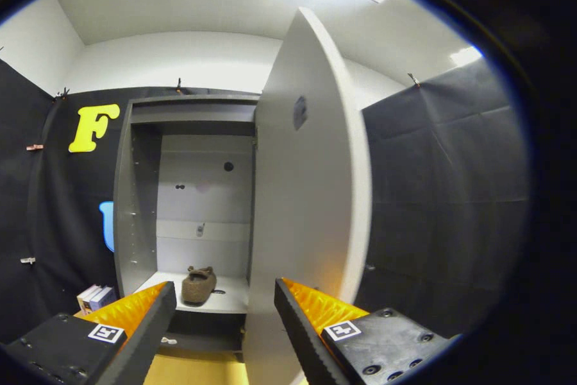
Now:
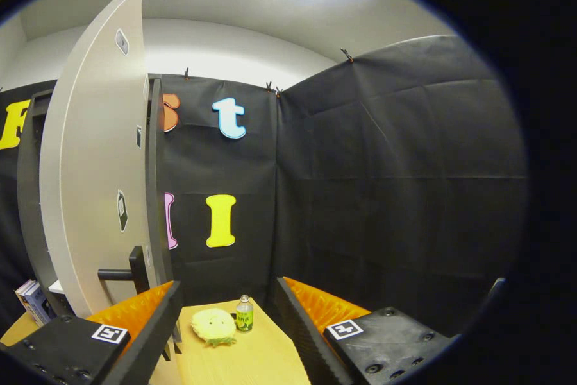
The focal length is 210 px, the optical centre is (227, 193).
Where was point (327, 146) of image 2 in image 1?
[400, 171]
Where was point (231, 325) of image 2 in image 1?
hidden
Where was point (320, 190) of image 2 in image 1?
[391, 213]
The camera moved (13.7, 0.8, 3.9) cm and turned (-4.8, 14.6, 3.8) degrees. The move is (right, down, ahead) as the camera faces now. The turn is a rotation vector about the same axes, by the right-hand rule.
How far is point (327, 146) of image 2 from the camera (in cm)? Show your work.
In image 1: (400, 171)
Lens distortion: too large to triangulate
Depth by eye ~ 88.0 cm
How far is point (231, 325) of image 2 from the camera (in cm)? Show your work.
In image 1: hidden, so can't triangulate
Depth by eye ~ 63.8 cm
